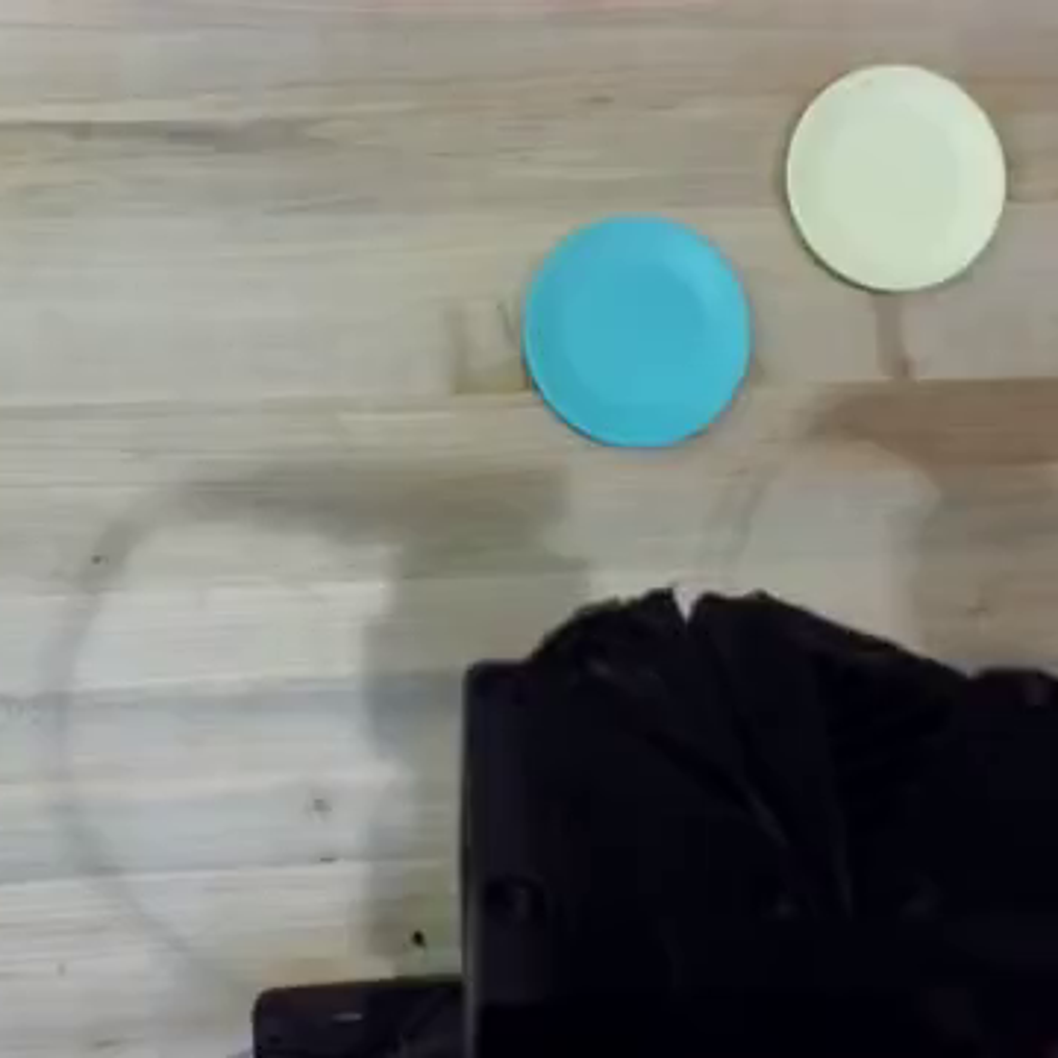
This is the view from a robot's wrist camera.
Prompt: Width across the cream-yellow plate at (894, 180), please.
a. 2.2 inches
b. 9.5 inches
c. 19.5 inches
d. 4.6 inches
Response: d

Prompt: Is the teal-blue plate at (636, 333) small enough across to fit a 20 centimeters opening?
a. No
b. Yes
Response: b

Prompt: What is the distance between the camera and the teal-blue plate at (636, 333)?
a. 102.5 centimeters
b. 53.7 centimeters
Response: b

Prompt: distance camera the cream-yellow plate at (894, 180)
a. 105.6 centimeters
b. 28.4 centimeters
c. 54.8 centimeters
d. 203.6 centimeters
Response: c

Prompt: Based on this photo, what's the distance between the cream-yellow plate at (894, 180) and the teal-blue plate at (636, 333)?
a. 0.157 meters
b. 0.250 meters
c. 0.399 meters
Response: a

